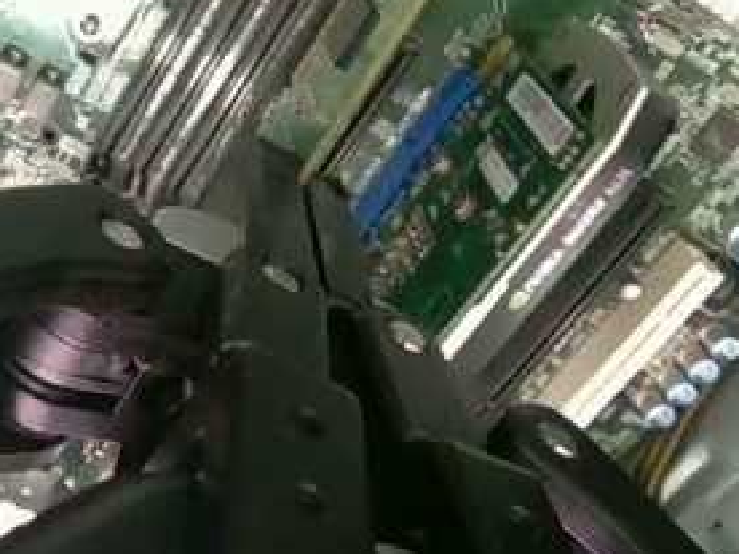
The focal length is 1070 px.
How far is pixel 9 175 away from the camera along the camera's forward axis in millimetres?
268

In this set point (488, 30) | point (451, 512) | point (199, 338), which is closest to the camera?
point (451, 512)

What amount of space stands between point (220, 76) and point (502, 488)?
18.1cm

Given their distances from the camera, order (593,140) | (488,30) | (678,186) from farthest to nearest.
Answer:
(678,186) > (488,30) > (593,140)

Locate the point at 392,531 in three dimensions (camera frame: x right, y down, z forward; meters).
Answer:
(0.002, 0.025, 0.106)

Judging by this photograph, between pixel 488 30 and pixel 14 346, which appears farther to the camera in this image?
pixel 488 30

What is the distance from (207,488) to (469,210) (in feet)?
0.514

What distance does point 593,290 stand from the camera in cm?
30.0

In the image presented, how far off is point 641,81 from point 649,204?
0.266ft

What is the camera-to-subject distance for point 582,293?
0.300 m

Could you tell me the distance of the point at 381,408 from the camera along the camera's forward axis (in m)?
0.117

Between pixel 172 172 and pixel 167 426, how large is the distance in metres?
0.167

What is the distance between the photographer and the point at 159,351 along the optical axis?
0.395ft

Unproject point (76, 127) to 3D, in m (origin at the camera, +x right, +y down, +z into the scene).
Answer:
(-0.075, -0.038, 0.264)

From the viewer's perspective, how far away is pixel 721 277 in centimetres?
30.8

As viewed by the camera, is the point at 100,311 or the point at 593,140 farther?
the point at 593,140

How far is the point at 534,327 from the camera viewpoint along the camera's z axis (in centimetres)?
30.7

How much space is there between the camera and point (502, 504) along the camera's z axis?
0.098 metres

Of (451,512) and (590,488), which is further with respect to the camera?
(590,488)

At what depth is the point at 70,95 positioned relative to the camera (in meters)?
0.259

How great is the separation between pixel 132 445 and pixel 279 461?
0.031m

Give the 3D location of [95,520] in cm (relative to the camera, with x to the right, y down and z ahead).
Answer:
(-2.1, 1.9, 7.9)

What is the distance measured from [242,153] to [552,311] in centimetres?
15.8
